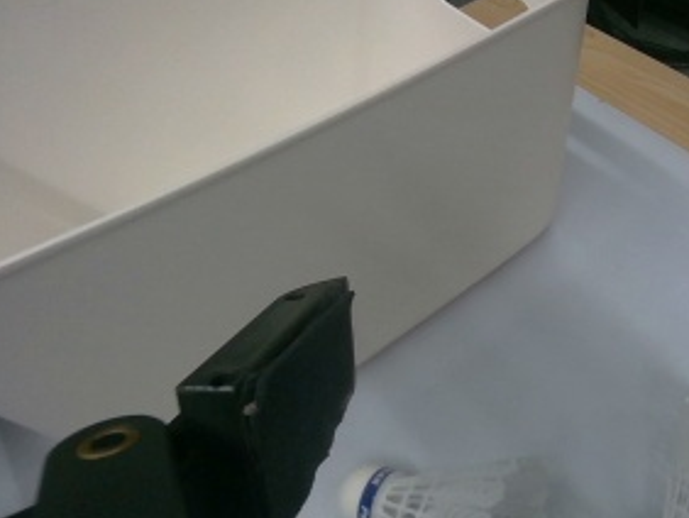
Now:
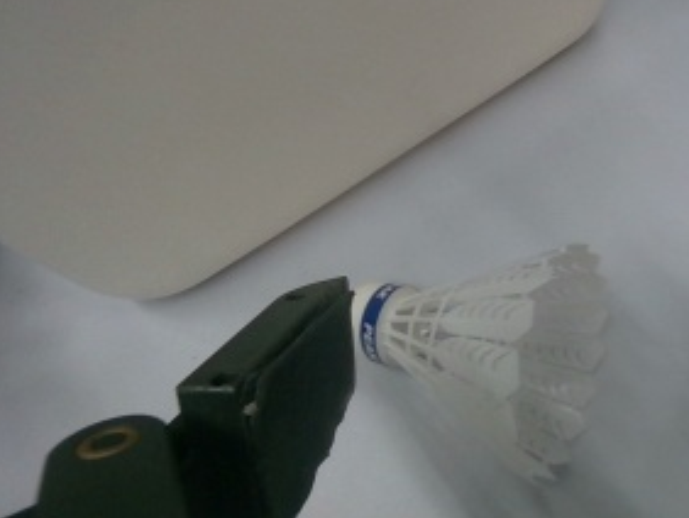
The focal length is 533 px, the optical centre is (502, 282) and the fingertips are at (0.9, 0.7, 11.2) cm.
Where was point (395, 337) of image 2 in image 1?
out of view
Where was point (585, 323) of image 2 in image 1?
[533, 498]
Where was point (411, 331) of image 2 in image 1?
[400, 510]
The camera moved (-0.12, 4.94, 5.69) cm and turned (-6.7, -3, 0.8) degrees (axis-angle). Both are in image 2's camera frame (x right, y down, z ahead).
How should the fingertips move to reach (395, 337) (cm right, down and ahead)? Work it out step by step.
Same point in image 1: out of view, so can't triangulate
Depth by eye ≈ 15.4 cm
Right of the camera = (x - centre x) · depth / focal length = (395 - 502) · 15.4 / 533 = -3.1 cm
Down from the camera = (y - centre y) · depth / focal length = (337 - 282) · 15.4 / 533 = 1.6 cm
From the fingertips = (right, down, depth) - fingertips = (-3.1, 1.6, 15.4) - (0.9, 0.7, 11.2) = (-4.0, 0.9, 4.2) cm
Between the fingers? no
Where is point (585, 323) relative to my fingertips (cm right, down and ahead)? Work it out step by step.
Same point in image 1: (533, 498)
Lens distortion: small
Corrected for the turn = (533, 498) rotated by (6.7, 3, -0.8) degrees = (562, 429)
Shift in y = 429 - 323 = 106 px
Pixels from centre = 429 - 282 = 147 px
Depth = (focal length · move down - pixels from centre · move ahead) / shift = (533 · 4.94 - 147 · 5.69) / 106 = (2633.02 - 836.43) / 106 = 1796.59 / 106 = 16.9 cm
Right of the camera = (x - centre x) · depth / focal length = (585 - 502) · 16.9 / 533 = 2.6 cm
Down from the camera = (y - centre y) · depth / focal length = (323 - 282) · 16.9 / 533 = 1.3 cm
From the fingertips = (right, down, depth) - fingertips = (2.6, 1.3, 16.9) - (0.9, 0.7, 11.2) = (1.7, 0.6, 5.7) cm
Between the fingers? no
